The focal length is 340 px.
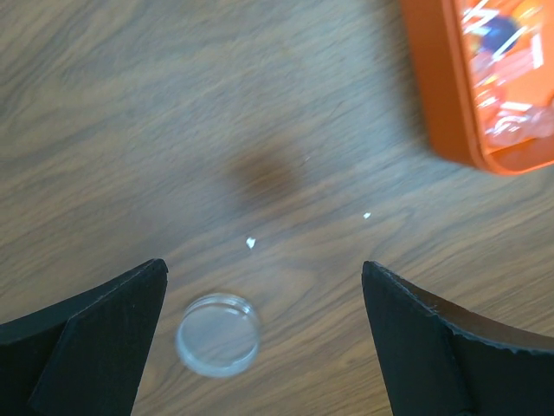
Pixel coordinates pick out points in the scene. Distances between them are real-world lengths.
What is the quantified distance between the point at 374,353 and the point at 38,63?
323 millimetres

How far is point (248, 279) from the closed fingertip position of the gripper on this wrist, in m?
0.116

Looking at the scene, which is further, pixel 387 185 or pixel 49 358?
pixel 387 185

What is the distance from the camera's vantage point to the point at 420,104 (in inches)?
8.92

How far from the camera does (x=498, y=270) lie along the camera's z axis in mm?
264

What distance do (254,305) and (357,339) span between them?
0.091 meters

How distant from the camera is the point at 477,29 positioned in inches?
8.08

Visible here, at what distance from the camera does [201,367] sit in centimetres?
26.5

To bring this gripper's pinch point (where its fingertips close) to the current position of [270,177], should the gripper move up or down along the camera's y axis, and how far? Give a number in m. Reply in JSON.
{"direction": "up", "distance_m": 0.048}

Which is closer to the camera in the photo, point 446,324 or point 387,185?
point 446,324

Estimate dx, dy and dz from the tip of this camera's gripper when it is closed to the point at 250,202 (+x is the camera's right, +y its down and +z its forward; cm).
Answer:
(-1.5, -3.0, 9.4)

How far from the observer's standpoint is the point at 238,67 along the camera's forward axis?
0.710 feet

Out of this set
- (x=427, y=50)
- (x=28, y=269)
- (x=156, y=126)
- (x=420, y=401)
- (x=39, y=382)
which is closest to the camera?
(x=39, y=382)

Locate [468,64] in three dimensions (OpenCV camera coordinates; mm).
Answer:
(93, -73, 166)

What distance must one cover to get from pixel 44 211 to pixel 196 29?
16.6cm

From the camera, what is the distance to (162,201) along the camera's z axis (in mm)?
239

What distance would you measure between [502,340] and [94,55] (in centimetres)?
25.1

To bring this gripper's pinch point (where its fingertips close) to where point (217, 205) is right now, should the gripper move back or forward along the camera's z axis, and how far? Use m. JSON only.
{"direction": "forward", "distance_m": 0.094}

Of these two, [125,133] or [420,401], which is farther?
[125,133]

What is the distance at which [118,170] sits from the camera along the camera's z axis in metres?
0.232

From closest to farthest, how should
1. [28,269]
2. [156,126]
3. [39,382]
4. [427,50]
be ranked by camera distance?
[39,382] < [427,50] < [156,126] < [28,269]

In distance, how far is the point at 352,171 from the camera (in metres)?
0.238

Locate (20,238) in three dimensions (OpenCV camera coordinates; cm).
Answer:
(-19.2, 2.0, 24.4)

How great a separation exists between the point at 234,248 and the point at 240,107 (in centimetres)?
10.1

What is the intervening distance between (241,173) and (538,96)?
0.207 metres

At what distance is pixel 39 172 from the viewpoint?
0.231 metres

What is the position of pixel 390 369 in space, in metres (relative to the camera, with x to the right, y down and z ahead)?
(0.036, 0.053, 0.111)
